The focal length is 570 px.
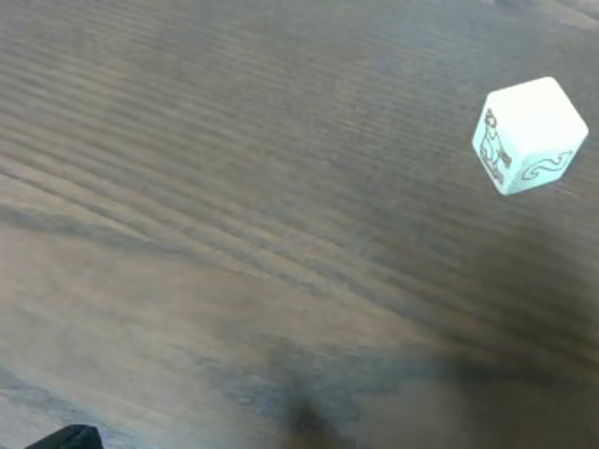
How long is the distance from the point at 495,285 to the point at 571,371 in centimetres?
4.0

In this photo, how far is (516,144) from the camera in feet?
0.66

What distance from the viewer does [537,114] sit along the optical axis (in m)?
0.21

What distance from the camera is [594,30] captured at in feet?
0.88

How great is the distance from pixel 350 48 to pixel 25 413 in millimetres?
197

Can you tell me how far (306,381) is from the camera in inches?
7.51

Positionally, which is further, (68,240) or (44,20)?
(44,20)

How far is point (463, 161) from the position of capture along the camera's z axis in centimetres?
23.3

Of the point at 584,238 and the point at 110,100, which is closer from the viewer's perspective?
the point at 584,238

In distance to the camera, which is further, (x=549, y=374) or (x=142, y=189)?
(x=142, y=189)

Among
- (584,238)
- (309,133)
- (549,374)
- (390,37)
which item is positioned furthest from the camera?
(390,37)

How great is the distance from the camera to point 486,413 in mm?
182

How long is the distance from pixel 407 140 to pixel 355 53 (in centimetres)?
5.4

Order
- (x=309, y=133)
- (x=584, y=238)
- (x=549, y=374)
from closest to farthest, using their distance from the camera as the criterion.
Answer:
1. (x=549, y=374)
2. (x=584, y=238)
3. (x=309, y=133)

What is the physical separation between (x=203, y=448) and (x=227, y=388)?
20mm

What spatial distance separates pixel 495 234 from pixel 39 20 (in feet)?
0.75

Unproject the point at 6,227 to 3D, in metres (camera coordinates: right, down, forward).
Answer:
(-0.109, 0.002, 0.225)

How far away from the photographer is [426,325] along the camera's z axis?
0.651ft

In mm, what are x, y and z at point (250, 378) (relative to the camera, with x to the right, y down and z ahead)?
(-16, 52, 193)

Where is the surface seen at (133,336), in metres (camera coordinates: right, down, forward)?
(-0.057, 0.039, 0.202)

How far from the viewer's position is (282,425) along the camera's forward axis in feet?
0.60

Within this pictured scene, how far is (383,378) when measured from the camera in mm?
190

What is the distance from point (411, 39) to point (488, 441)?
0.600ft
